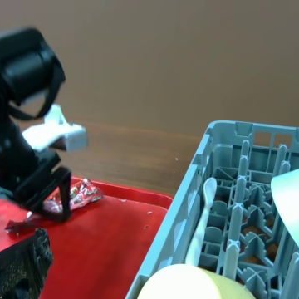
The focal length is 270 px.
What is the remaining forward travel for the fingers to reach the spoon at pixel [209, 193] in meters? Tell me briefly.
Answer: Around 0.240 meters to go.
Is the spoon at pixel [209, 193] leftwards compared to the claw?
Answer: no
